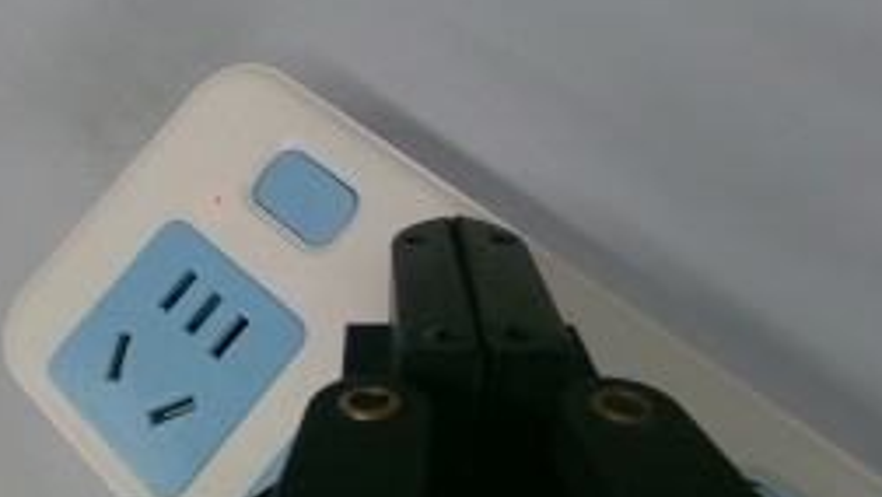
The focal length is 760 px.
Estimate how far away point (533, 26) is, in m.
0.156
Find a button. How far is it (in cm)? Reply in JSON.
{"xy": [306, 197], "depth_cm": 12.5}
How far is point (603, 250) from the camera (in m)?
0.139
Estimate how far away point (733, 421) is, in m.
0.100
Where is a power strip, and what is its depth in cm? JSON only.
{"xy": [180, 316], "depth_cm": 12.3}
